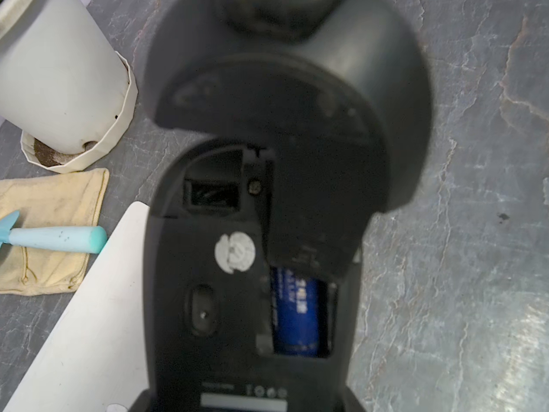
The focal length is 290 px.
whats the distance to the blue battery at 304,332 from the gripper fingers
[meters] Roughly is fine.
0.04
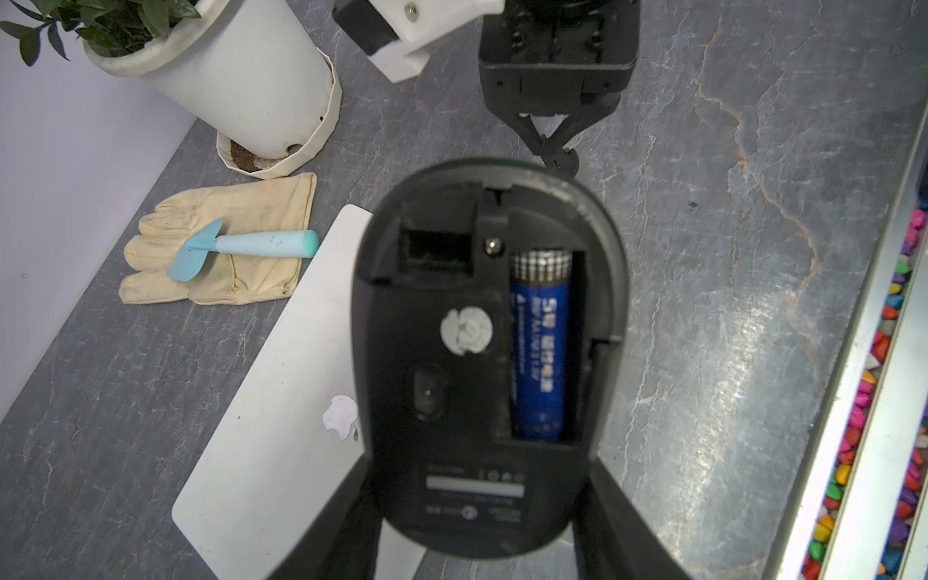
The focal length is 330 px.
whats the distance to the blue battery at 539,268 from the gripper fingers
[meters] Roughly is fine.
0.06
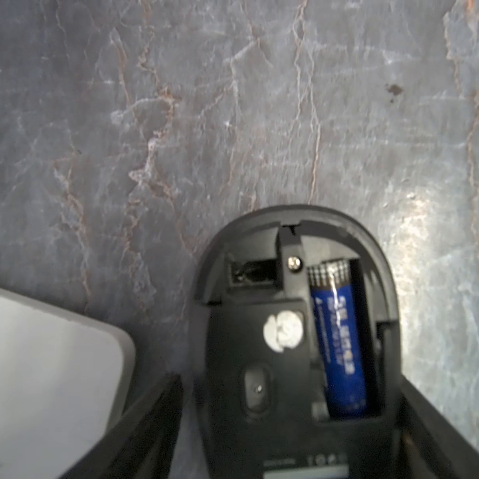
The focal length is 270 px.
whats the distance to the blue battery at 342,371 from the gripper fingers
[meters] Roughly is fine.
0.03
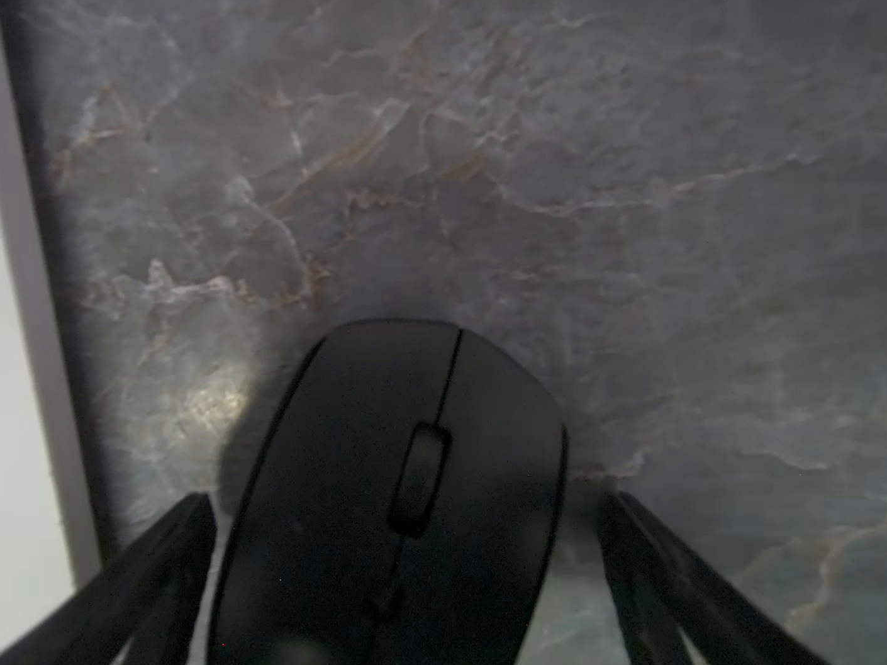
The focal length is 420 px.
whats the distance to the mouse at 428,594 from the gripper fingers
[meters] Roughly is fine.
0.02
